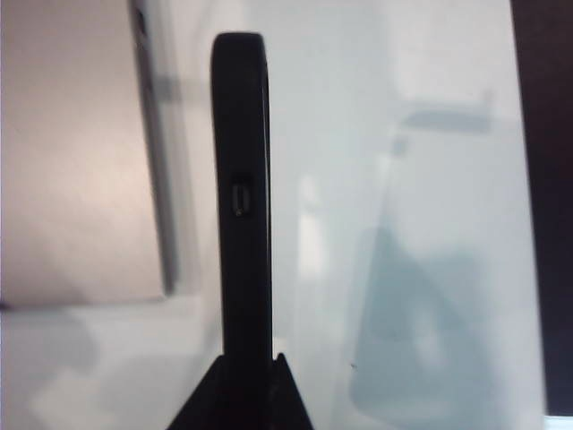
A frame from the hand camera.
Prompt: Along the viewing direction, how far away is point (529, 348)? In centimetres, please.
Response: About 20.9 centimetres.

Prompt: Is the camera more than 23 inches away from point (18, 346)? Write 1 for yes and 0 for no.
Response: 0

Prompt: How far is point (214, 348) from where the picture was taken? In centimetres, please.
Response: Looks like 24.9 centimetres.

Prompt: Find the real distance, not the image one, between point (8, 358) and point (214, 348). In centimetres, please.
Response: I get 15.2 centimetres.

